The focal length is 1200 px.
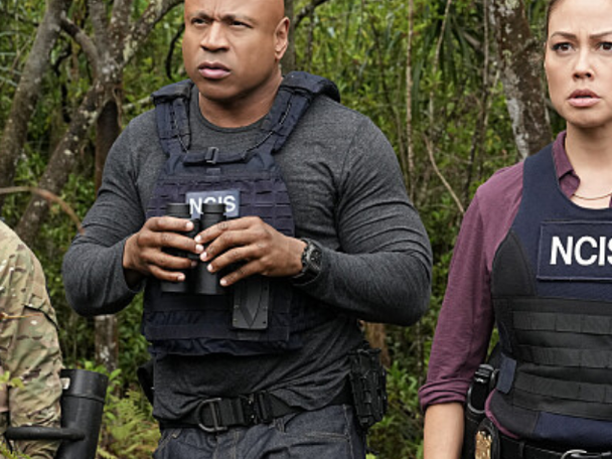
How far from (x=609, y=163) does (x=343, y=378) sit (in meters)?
0.78

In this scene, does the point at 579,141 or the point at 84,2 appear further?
the point at 84,2

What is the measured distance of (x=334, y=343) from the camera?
260 cm

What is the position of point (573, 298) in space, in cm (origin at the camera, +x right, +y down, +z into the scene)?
(46, 12, 205)

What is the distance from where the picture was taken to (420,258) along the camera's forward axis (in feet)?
8.39

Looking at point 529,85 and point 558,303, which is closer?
point 558,303

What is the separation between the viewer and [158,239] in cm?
231

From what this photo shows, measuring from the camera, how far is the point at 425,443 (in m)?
2.26

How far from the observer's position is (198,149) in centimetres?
264

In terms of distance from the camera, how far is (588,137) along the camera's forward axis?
7.02ft

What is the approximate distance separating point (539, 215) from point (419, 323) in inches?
257

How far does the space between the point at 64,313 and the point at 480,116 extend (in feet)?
11.1

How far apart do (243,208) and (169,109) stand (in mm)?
373

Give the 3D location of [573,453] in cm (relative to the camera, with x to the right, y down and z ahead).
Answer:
(45, 38, 201)

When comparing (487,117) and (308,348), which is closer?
(308,348)

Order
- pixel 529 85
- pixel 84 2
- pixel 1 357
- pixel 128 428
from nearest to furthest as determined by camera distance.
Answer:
pixel 1 357, pixel 529 85, pixel 128 428, pixel 84 2

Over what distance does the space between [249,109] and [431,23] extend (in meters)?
5.18

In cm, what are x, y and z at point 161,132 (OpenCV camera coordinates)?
(-32, -22, 267)

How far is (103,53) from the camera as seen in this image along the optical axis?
5.78m

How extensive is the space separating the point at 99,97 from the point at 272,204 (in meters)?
3.39

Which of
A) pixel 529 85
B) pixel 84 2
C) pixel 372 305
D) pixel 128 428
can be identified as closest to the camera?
pixel 372 305

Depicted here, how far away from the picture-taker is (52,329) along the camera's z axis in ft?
10.2

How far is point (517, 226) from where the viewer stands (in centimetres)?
213
